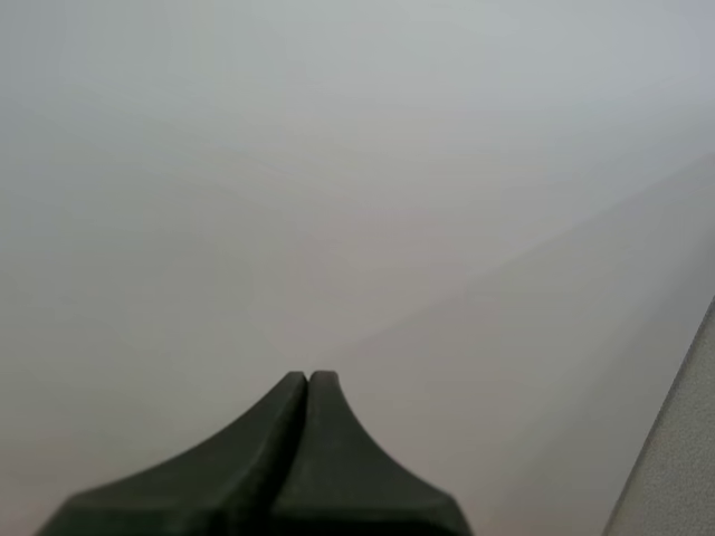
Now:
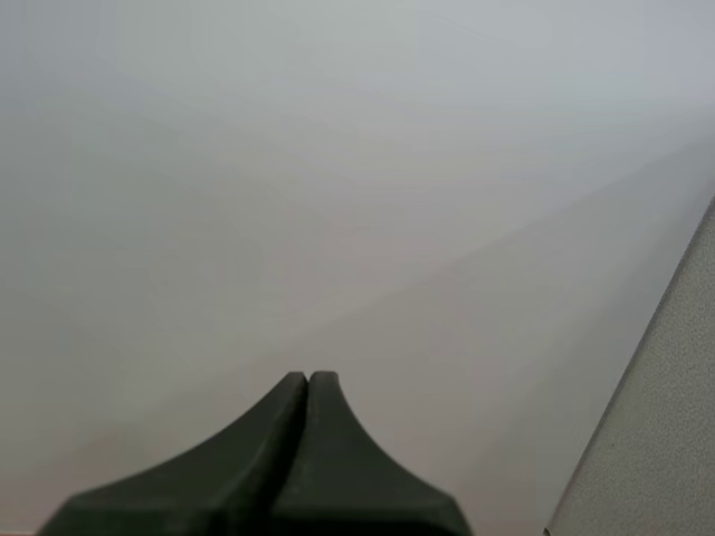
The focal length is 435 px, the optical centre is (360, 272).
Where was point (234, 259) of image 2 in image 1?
[257, 282]
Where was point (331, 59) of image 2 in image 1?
[349, 76]
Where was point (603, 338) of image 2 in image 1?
[646, 352]
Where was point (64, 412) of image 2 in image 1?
[93, 440]
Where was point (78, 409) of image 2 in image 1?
[107, 436]
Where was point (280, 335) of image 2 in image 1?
[306, 358]
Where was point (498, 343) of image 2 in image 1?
[533, 359]
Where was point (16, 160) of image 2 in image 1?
[42, 192]
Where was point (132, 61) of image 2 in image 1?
[151, 90]
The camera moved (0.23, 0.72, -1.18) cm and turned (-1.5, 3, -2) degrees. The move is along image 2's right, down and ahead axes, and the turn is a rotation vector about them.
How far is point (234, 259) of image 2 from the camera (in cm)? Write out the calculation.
Same point in image 1: (257, 282)
Lens distortion: small
Corrected for the turn = (257, 282) rotated by (1.5, -3, 2) degrees = (233, 267)
Shift in y = 267 - 259 = 8 px, too small to triangulate
Estimated depth ~ 40.8 cm
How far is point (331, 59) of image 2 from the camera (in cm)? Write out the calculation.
Same point in image 1: (349, 76)
Lens distortion: small
Corrected for the turn = (349, 76) rotated by (1.5, -3, 2) degrees = (333, 61)
Shift in x = 333 - 331 = 2 px, too small to triangulate
Estimated depth ~ 34.1 cm
